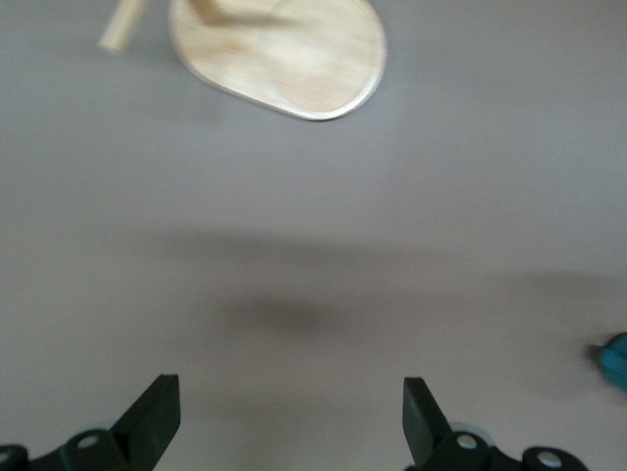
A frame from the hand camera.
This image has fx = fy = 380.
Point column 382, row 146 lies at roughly 41.4 cm from the camera.
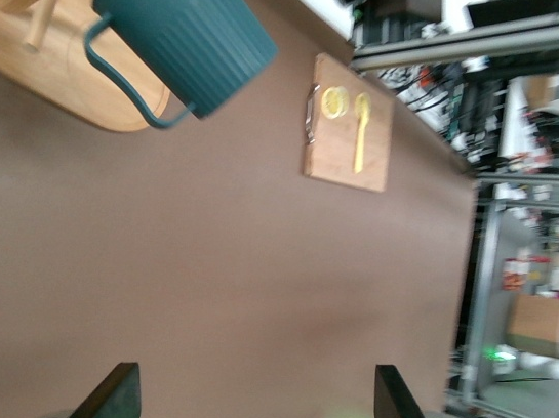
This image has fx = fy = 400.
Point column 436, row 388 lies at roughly 164.9 cm from the camera.
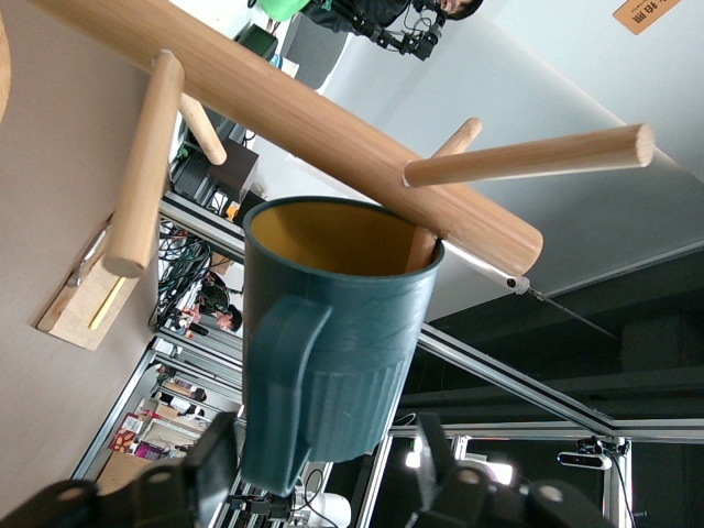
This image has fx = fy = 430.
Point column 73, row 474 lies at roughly 167.7 cm from the camera.
